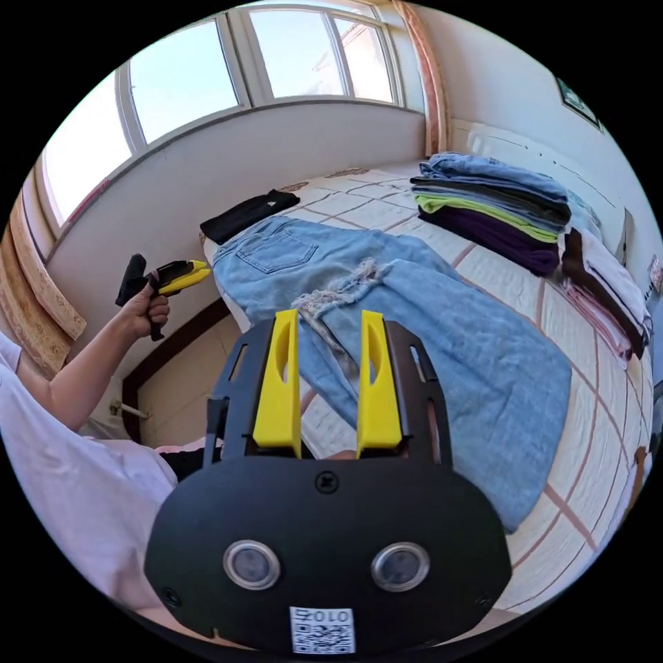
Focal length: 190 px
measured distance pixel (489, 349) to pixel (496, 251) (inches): 13.6
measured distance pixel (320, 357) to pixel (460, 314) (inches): 7.5
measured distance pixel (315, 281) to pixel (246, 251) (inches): 8.5
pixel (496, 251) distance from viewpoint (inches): 13.3
